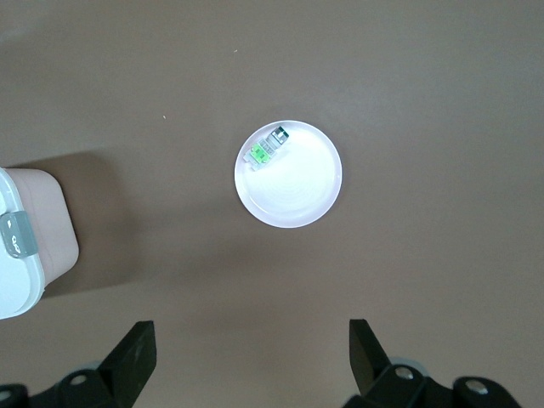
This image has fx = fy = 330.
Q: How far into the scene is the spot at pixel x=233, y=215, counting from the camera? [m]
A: roughly 0.597 meters
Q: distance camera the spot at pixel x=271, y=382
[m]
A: roughly 0.648 meters
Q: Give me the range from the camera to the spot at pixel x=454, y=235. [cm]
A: roughly 58.6 centimeters
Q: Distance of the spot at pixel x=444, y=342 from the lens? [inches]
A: roughly 24.3 inches
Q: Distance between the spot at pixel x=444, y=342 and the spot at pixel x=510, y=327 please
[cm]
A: roughly 12.2 centimeters
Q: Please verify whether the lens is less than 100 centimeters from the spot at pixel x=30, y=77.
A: yes
